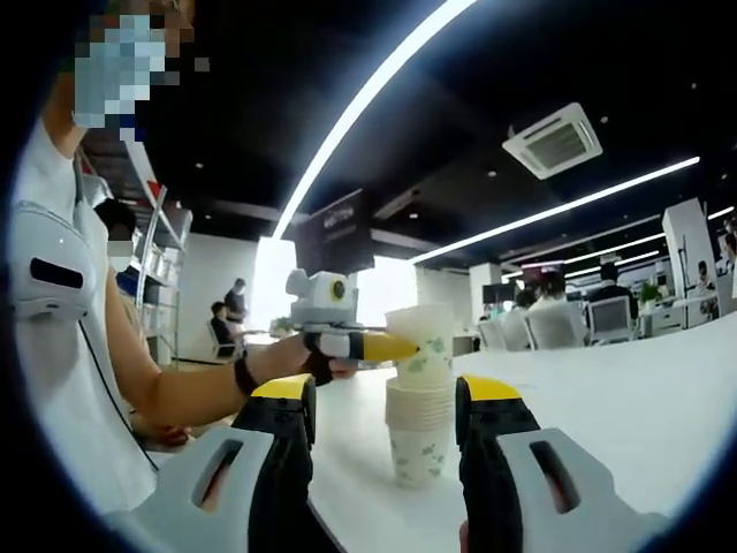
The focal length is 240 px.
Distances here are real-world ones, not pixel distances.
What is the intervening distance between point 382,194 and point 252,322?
11.600ft

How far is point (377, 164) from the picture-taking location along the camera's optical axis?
10.630 ft

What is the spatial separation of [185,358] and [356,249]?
4639 mm

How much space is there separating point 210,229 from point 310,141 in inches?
131.86

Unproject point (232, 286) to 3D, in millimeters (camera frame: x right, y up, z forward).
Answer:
(-3076, -352, 4348)

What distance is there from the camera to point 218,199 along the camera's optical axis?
344.5 cm

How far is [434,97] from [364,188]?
201.2 centimetres

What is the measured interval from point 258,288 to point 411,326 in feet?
16.88

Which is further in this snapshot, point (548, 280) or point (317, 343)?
point (548, 280)

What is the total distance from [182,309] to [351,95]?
471.7 centimetres

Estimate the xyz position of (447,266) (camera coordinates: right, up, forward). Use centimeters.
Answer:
(193.0, 7.5, 698.0)

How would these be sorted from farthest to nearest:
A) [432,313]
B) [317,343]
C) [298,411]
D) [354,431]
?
[354,431]
[317,343]
[432,313]
[298,411]

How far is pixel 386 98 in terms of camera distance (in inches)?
84.40

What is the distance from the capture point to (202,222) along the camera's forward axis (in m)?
3.97

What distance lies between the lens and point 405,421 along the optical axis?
0.645 feet

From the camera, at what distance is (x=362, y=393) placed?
0.62 metres

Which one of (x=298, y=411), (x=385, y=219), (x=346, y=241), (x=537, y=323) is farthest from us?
(x=385, y=219)

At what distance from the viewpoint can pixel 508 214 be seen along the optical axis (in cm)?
446.3

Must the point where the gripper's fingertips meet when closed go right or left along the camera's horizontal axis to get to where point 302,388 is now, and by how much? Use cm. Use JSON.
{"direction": "left", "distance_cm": 4.6}

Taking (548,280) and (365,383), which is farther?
(548,280)

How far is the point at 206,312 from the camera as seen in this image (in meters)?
3.88

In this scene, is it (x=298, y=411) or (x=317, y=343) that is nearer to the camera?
(x=298, y=411)

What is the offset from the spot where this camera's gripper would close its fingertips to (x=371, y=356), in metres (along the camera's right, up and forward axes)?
(-0.020, -0.023, 0.081)

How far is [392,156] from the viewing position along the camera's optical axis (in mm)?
3084

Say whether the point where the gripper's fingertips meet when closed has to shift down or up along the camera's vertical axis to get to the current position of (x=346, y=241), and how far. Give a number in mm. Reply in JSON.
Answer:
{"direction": "up", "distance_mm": 187}

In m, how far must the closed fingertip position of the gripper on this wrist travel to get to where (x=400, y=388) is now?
0.10

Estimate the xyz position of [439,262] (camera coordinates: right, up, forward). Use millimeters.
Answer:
(1619, 201, 6708)
